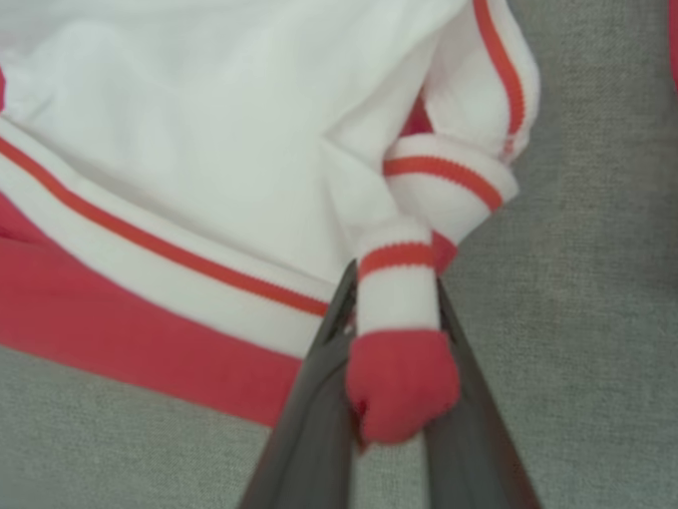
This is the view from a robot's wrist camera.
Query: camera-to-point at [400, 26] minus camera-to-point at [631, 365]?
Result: roughly -2.1 cm
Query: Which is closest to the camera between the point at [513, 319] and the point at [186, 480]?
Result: the point at [513, 319]
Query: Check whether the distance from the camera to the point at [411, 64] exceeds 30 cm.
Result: no
